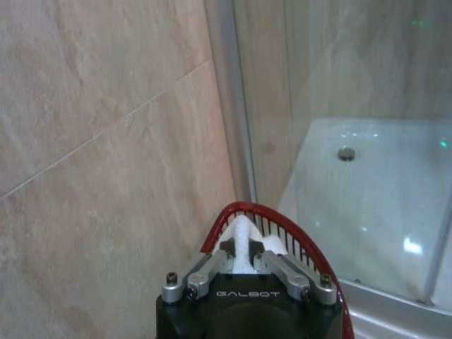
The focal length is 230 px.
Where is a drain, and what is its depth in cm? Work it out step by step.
Pixel: (346, 155)
Endpoints: (337, 153), (354, 153)
Span in the image = 354 - 337 = 17 px
True span ≈ 2.8 cm
Distance = focal length × true span / span in the image = 230 × 2.8 / 17 = 37.9 cm
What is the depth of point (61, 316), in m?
0.238
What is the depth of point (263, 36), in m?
0.393
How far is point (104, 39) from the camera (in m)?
0.253
